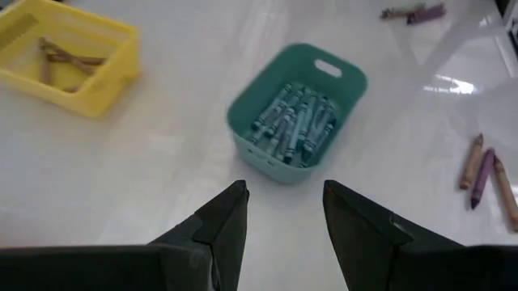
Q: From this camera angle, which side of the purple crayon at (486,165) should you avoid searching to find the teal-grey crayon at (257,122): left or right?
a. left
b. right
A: b
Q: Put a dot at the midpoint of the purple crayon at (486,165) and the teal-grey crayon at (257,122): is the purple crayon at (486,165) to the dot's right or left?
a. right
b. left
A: a
